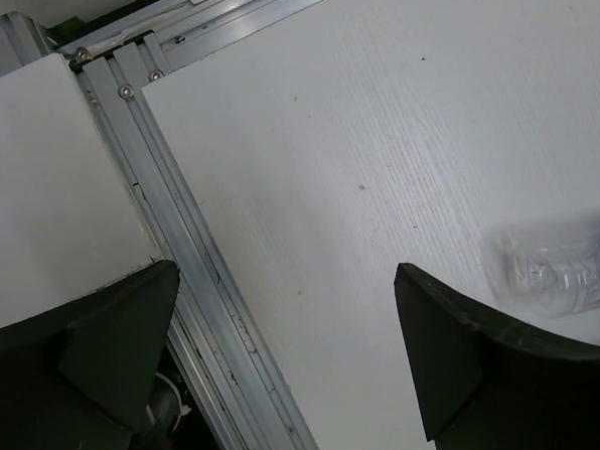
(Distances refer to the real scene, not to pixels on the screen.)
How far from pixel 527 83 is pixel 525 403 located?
344 mm

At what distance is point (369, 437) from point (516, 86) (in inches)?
13.02

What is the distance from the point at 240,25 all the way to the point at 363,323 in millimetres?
277

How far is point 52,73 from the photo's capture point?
1.047ft

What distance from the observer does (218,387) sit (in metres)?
0.351

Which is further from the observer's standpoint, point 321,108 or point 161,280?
point 321,108

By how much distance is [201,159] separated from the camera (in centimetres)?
33.1

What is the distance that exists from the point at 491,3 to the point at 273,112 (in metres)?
0.203

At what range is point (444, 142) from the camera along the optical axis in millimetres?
334

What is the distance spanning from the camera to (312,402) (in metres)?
0.345

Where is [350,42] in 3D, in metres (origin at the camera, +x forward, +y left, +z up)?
(0.327, -0.042, 0.151)

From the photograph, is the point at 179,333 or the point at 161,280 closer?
the point at 161,280

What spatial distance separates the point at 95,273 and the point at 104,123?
0.424 ft

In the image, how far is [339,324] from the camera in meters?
0.343

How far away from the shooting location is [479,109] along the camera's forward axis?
33.3cm

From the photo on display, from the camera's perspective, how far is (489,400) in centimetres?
7.6

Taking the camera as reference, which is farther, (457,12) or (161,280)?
(457,12)

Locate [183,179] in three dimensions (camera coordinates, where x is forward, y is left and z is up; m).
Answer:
(0.339, 0.100, 0.039)

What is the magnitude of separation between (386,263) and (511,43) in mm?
212

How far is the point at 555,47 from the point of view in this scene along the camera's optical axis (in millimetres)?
330

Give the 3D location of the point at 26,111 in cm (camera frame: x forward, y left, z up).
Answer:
(31.8, 22.3, 9.3)
